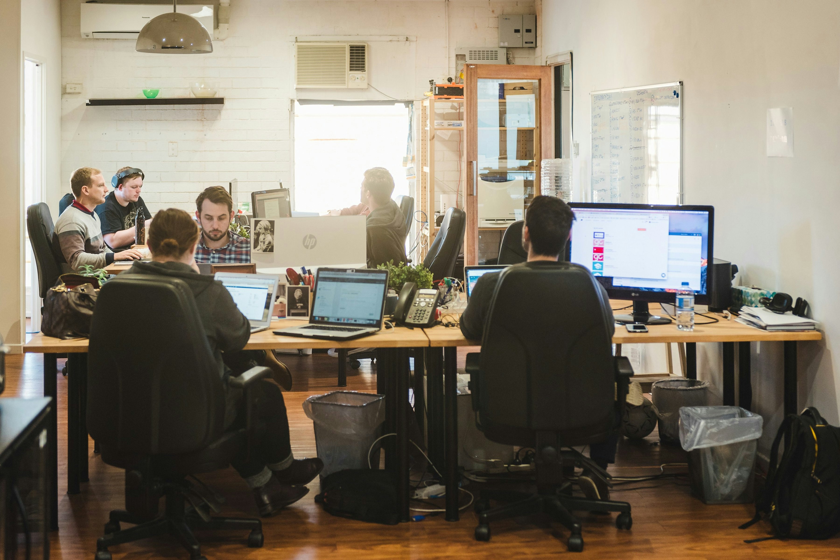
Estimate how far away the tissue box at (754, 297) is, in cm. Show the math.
Edge pixels: (731, 292), (775, 292)
True span parallel to the image plane ≈ 17.8 cm
Span in pixels = 775 − 731 = 44 px
Focal length ≈ 760 px
Distance = focal length × true span / span in pixels = 760 × 17.8 / 44 = 307.5 cm
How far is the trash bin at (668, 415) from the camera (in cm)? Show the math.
Edge pixels: (677, 378), (677, 443)
True span parallel to the image plane ≈ 30.2 cm
Span in pixels = 443 − 378 = 65 px
Distance = focal length × true span / span in pixels = 760 × 30.2 / 65 = 353.1 cm
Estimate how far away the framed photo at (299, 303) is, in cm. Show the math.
Edge pixels: (298, 285), (298, 318)
True span parallel to the image plane ≈ 13.5 cm
Span in pixels = 318 − 285 = 33 px
Distance = focal length × true span / span in pixels = 760 × 13.5 / 33 = 310.9 cm
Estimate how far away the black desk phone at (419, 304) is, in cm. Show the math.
Edge pixels: (413, 282), (402, 324)
True span parallel to the image plane ≈ 16.9 cm
Span in pixels = √((413 − 402)² + (324 − 282)²) = 43 px
Distance = focal length × true span / span in pixels = 760 × 16.9 / 43 = 298.7 cm
